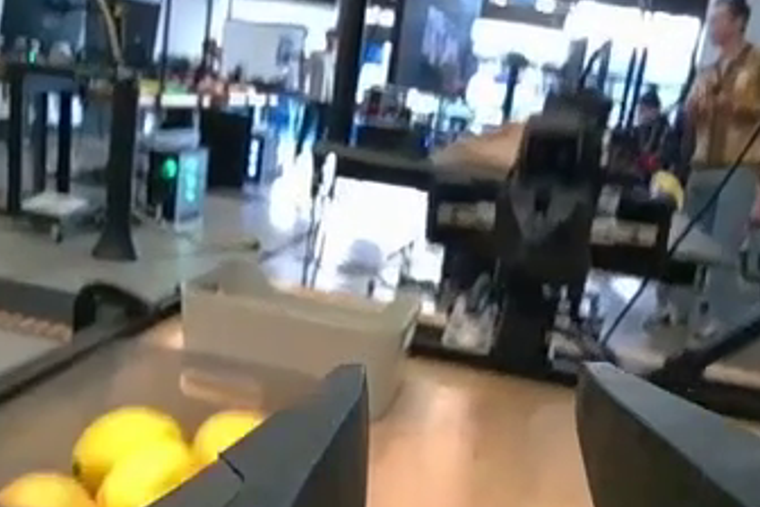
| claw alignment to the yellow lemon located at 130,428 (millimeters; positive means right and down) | -168, 166 |
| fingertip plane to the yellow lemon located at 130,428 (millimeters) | 267 |
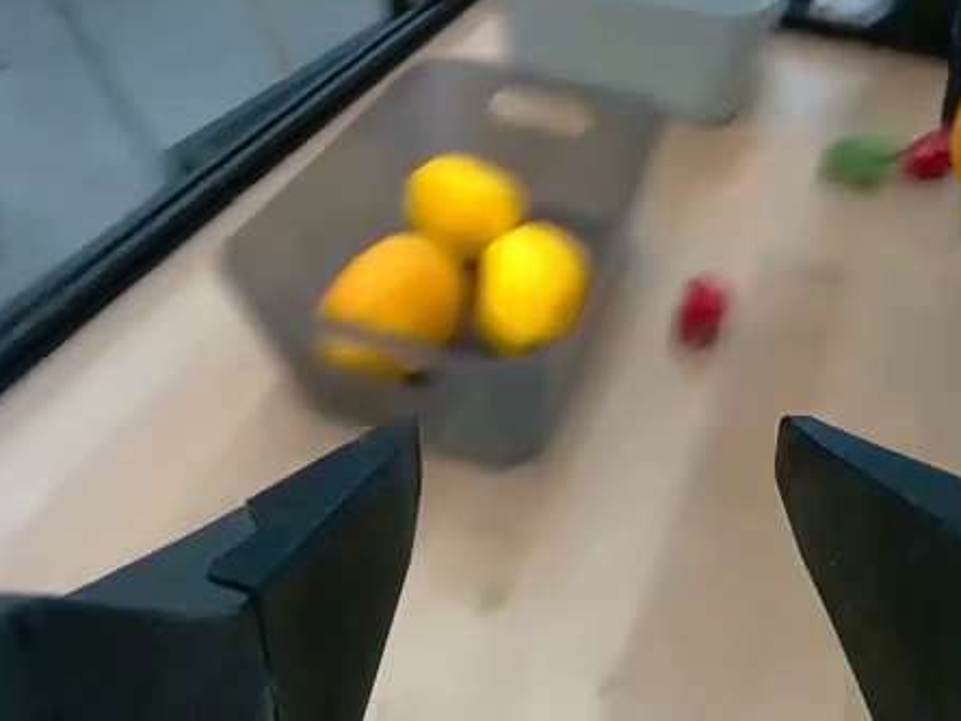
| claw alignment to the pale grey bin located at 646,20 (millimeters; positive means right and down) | 57, -94 |
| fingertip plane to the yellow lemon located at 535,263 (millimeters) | 206 |
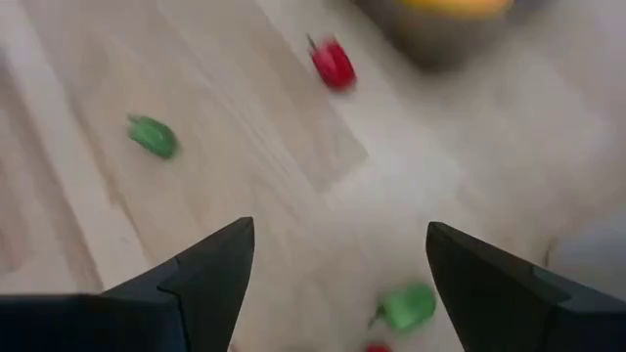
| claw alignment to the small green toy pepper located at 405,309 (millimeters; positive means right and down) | 44, 86 |
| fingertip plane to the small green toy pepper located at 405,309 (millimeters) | 56 |
